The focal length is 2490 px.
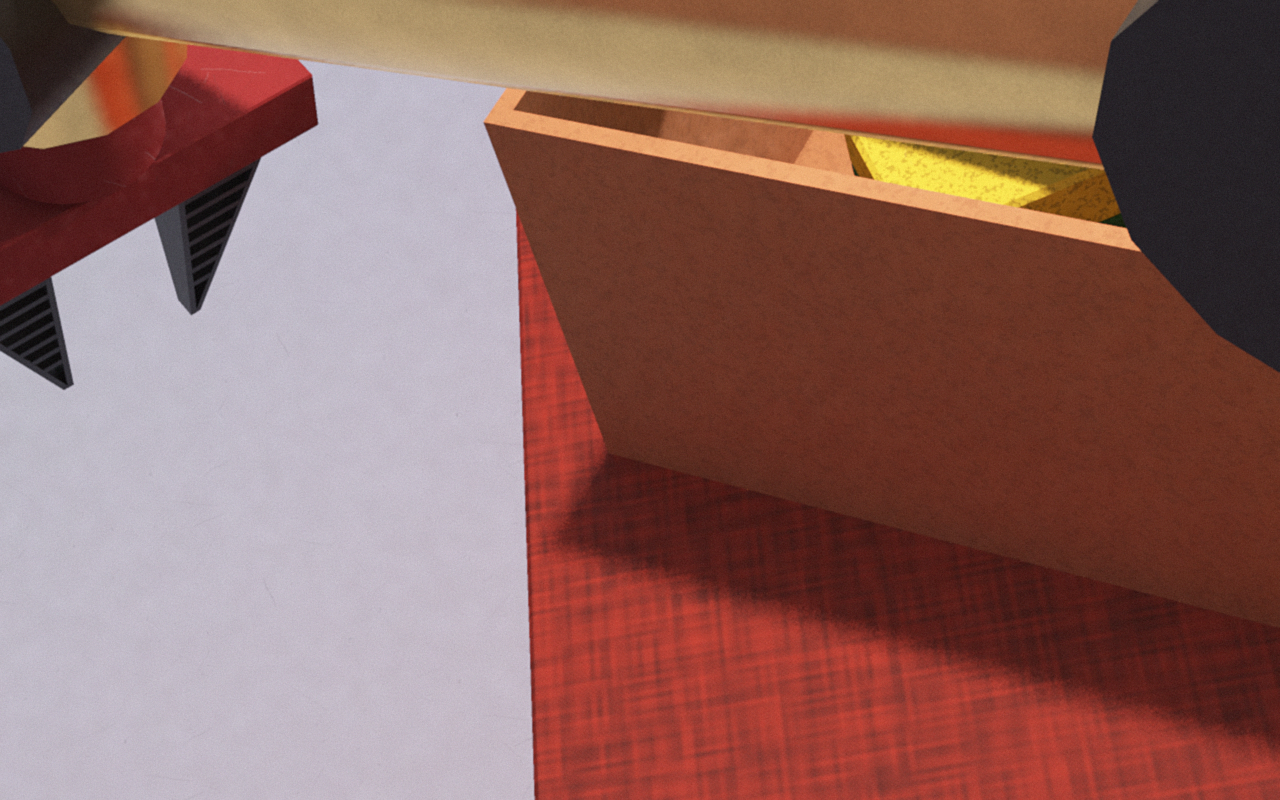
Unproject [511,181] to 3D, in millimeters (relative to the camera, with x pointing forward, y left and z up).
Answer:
(807, 42, 71)

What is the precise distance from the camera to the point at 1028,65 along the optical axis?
440mm

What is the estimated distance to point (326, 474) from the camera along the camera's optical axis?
2083 millimetres

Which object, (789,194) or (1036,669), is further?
(1036,669)

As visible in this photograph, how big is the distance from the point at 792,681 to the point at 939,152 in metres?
0.182

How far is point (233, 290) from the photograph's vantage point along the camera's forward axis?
2.253 meters

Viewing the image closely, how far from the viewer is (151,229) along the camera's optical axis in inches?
91.79

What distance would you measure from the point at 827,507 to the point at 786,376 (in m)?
0.071

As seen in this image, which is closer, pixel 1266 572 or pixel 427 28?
pixel 427 28

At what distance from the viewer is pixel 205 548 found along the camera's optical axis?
206.1 cm

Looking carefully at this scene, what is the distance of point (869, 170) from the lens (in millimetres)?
826

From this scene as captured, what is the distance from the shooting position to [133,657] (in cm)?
200.4

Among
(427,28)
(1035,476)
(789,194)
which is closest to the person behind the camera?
(427,28)

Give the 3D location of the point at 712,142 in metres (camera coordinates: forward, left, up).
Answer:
(0.918, -0.027, 0.095)

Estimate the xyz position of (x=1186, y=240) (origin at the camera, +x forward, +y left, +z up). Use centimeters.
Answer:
(42.2, -9.3, 2.7)

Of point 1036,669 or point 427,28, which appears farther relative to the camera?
point 1036,669

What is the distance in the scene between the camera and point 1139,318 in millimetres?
715

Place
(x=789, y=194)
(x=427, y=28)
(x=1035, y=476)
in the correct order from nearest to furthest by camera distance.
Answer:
(x=427, y=28), (x=789, y=194), (x=1035, y=476)

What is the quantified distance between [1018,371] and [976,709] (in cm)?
12.0

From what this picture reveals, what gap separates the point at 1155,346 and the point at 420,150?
5.409 ft

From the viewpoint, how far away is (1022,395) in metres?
0.770

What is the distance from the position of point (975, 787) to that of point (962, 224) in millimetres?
189

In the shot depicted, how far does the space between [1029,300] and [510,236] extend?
1.507 metres
